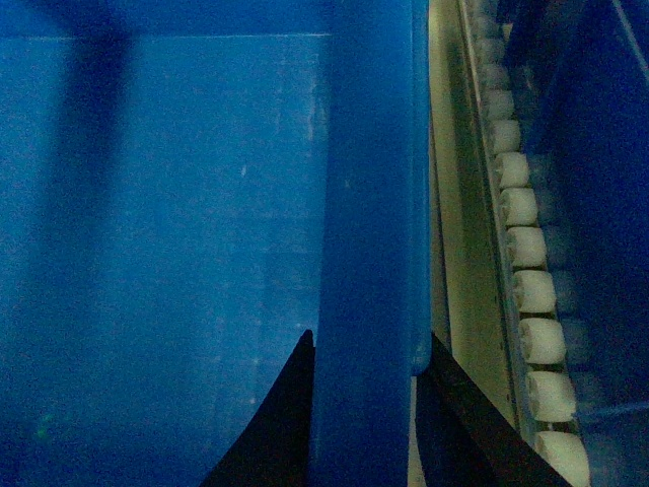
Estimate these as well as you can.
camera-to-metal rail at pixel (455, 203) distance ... 13.0 inches
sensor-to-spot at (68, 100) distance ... 10.3 inches
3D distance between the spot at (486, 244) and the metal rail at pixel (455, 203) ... 1.6 inches
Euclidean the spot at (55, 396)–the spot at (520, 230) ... 12.5 inches
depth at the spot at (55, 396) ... 8.4 inches
